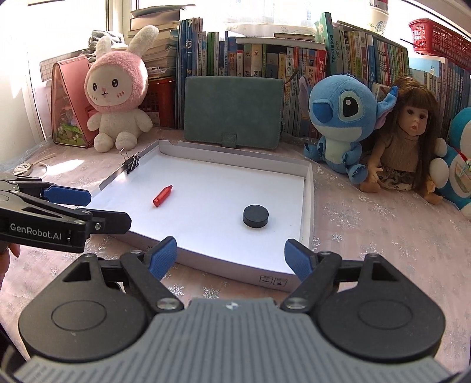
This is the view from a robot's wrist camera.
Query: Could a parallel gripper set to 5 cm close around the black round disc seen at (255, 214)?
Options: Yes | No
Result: Yes
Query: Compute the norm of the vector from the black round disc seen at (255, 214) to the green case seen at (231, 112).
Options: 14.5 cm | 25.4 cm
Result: 25.4 cm
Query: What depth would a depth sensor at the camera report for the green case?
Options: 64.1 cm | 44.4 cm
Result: 44.4 cm
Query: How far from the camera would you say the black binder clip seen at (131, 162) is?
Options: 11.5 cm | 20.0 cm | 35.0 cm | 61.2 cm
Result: 35.0 cm
